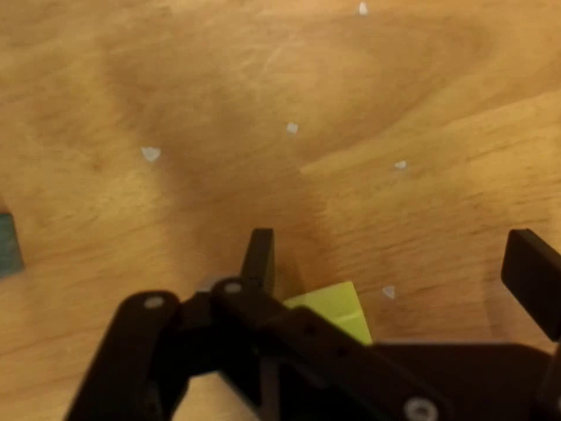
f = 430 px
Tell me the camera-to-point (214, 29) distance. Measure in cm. Approximately 18.7 centimeters
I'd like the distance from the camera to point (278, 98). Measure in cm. Approximately 18.7 centimeters
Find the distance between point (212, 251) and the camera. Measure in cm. Approximately 19.4 centimeters
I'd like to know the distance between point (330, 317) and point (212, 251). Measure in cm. Approximately 6.0 centimeters
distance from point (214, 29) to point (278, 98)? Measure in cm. Approximately 4.0 centimeters
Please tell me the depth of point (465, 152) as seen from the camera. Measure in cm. Approximately 18.2 centimeters
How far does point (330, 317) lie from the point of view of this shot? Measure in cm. Approximately 17.4 centimeters
